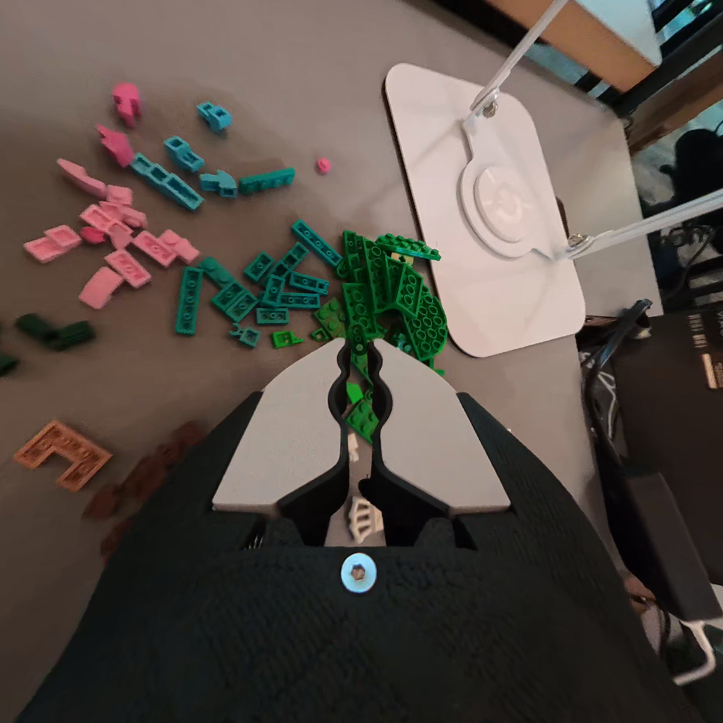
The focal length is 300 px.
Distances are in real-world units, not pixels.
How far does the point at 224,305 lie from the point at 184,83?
0.402 feet

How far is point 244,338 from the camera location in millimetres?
148

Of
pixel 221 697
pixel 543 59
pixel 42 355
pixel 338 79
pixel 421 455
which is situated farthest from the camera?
pixel 543 59

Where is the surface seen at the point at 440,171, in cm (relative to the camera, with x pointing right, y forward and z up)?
(5.8, 22.6, 14.1)

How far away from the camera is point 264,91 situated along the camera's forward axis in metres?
0.179

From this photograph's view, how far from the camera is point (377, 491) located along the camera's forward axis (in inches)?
2.94

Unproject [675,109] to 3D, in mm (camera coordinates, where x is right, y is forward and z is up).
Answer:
(1793, 1746, 1444)

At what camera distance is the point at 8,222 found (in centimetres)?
12.1

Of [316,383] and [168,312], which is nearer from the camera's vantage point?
[316,383]

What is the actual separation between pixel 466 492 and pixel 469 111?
30.5cm

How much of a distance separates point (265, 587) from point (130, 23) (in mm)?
251

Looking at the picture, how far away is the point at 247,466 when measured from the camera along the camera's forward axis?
72mm

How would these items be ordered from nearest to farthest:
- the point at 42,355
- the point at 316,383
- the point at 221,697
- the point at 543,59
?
1. the point at 221,697
2. the point at 316,383
3. the point at 42,355
4. the point at 543,59

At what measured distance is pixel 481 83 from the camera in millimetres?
270

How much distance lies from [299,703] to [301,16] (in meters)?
0.313

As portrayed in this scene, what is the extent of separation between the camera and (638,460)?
0.998ft

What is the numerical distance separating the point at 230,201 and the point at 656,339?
1.311ft

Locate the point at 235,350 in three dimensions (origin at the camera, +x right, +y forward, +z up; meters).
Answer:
(-0.063, 0.151, 0.006)

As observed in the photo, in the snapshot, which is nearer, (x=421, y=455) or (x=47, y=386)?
(x=421, y=455)

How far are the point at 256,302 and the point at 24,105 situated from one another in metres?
0.123

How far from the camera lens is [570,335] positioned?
10.64 inches

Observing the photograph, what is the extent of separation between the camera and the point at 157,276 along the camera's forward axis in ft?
0.463

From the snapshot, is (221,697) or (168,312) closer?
(221,697)
